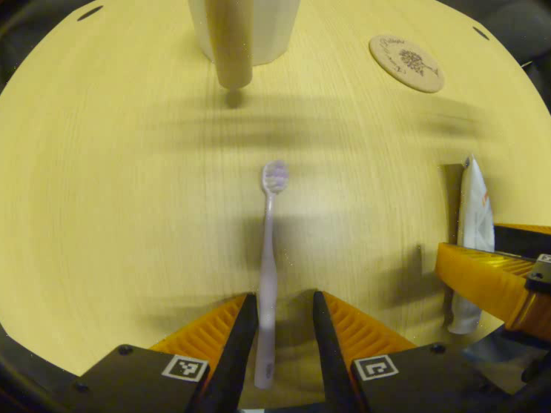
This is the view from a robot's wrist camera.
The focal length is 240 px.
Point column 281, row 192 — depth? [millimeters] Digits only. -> 152
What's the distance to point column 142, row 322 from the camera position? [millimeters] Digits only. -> 136
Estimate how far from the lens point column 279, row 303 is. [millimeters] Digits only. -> 146
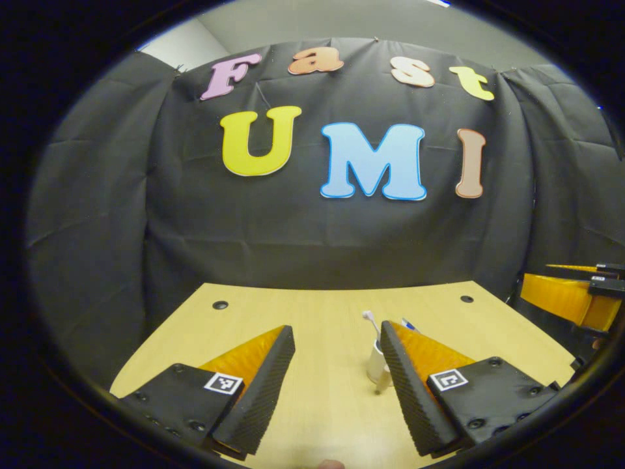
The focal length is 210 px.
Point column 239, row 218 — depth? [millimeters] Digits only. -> 713
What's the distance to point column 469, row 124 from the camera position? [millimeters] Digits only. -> 506
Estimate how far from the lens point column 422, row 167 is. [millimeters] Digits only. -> 607
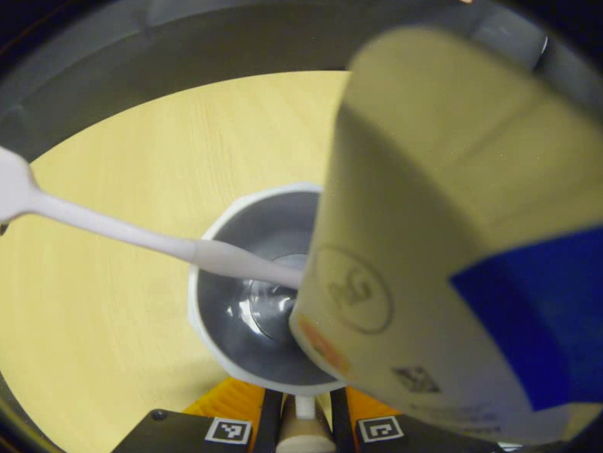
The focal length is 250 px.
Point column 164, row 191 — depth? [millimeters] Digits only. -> 201
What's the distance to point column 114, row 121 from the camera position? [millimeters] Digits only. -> 261
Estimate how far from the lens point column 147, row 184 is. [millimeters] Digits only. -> 204
